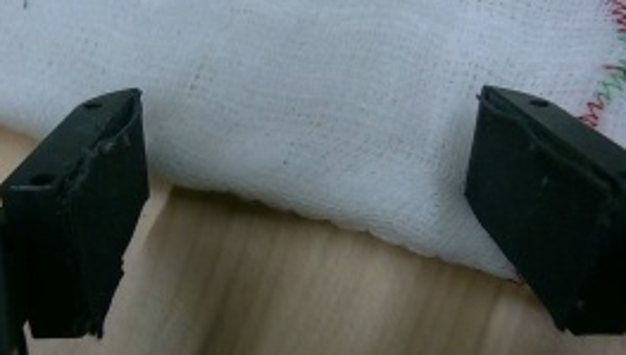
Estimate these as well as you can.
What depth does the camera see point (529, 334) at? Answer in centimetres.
Estimated at 10.3 centimetres.
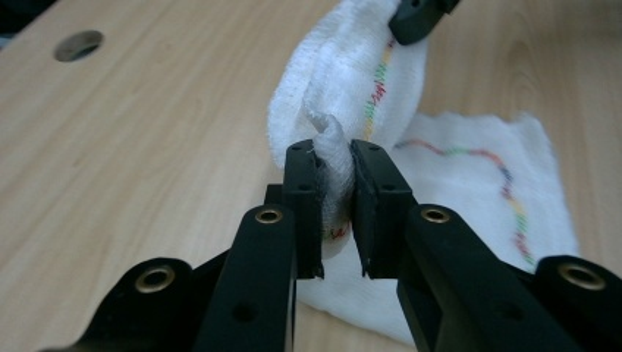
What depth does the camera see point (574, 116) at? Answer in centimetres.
Estimated at 21.4 centimetres.
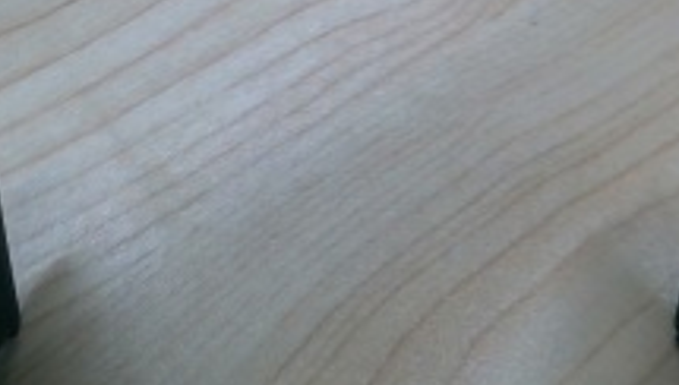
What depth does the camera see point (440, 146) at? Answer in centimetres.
Estimated at 10.7 centimetres.
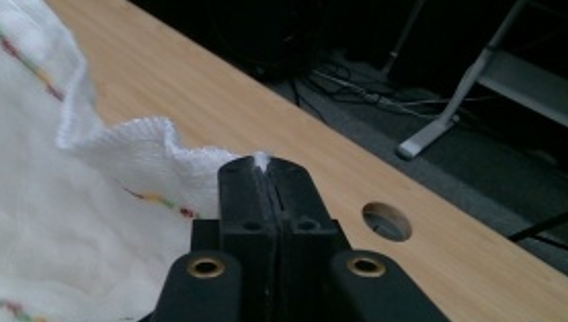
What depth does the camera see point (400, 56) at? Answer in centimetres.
Estimated at 210.8 centimetres.
